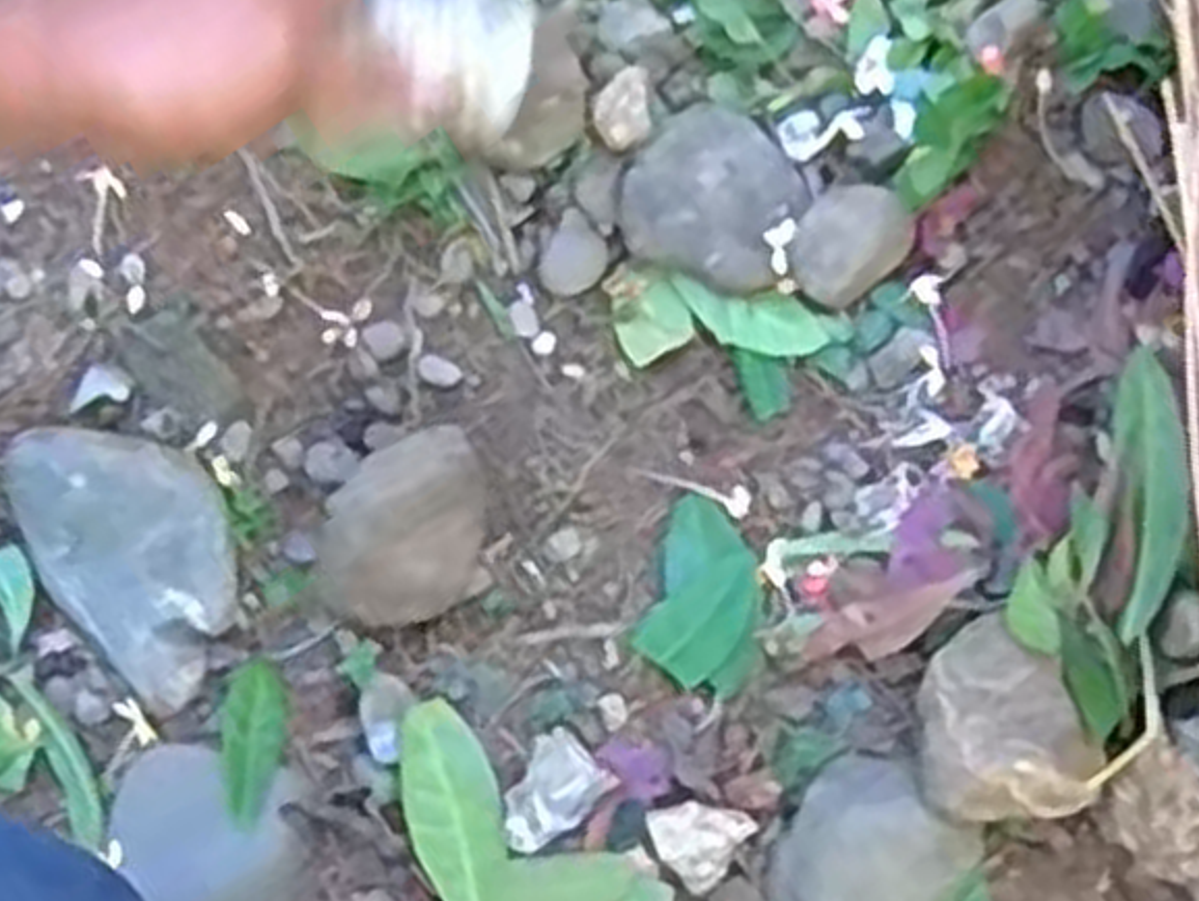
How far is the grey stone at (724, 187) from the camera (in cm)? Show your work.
Edges: (639, 151), (800, 215)
Physical span ≈ 6.9 cm
Span in pixels = √((800 − 639)² + (215 − 151)²) = 173 px
Focal length ≈ 1640 px
Depth = focal length × physical span ÷ span in pixels = 1640 × 6.9 ÷ 173 = 65.4 cm
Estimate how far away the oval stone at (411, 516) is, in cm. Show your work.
Edges: (404, 436), (403, 628)
Physical span ≈ 7.3 cm
Span in pixels = √((404 − 403)² + (628 − 436)²) = 192 px
Depth = focal length × physical span ÷ span in pixels = 1640 × 7.3 ÷ 192 = 62.4 cm
